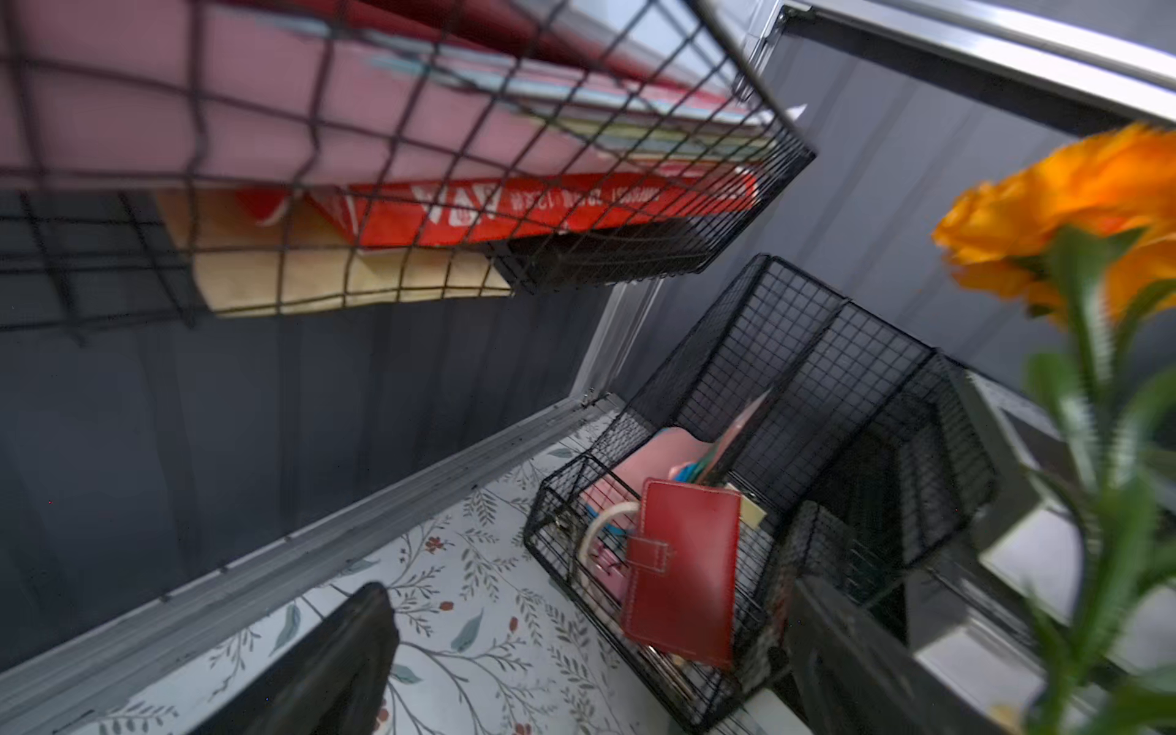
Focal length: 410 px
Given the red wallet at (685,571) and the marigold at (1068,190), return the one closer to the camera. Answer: the marigold
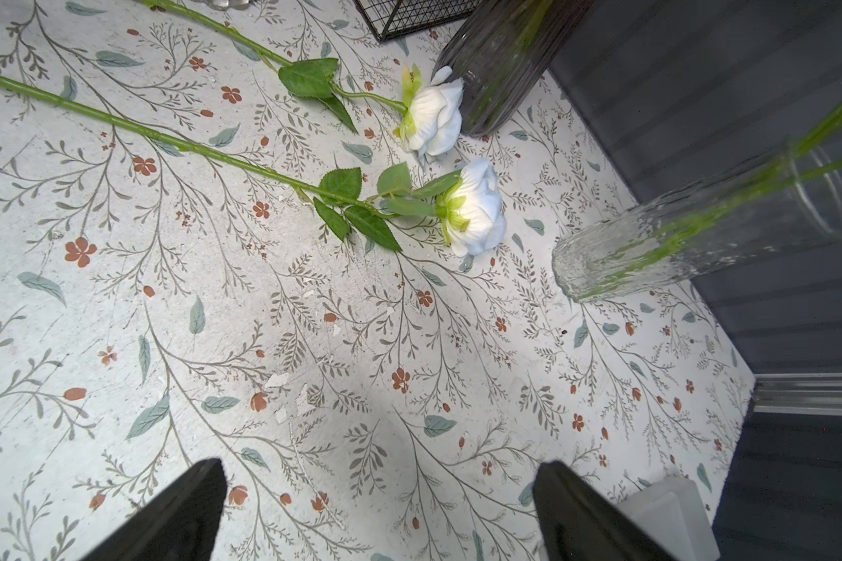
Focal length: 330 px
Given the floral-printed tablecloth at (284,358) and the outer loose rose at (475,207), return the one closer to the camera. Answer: the floral-printed tablecloth
